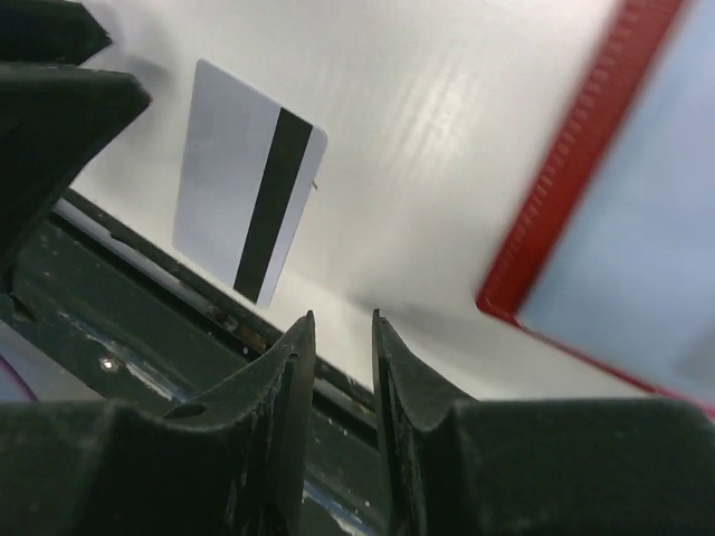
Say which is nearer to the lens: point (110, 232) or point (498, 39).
point (498, 39)
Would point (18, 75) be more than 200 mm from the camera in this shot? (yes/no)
no
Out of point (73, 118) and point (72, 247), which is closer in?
point (73, 118)
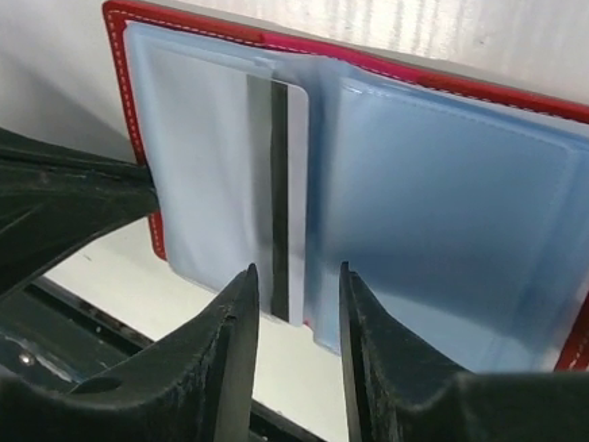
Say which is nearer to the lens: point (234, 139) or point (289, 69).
point (289, 69)
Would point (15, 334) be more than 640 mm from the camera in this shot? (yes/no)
no
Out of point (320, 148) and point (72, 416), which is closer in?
point (72, 416)
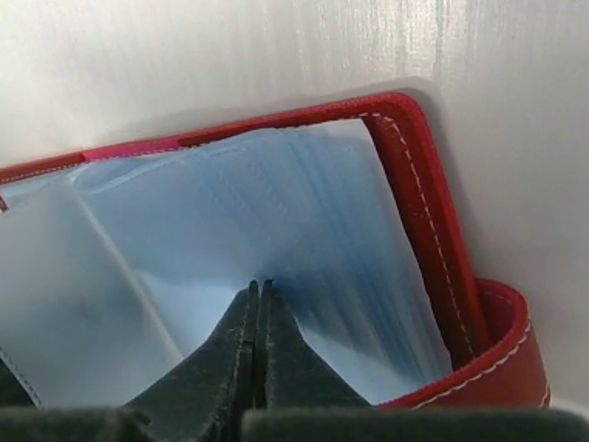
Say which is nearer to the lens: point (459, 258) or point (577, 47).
point (577, 47)
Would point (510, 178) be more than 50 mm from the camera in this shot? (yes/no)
yes
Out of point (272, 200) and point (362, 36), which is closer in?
point (362, 36)
